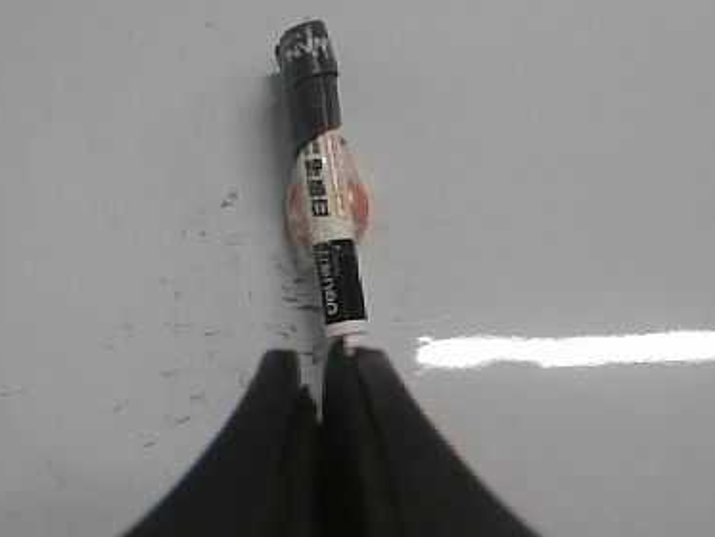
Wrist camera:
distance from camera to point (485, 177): 34.9 cm
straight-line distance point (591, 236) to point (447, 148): 6.1 cm
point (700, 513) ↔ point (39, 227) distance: 25.3 cm
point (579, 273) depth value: 34.4 cm
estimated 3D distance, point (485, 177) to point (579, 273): 4.8 cm
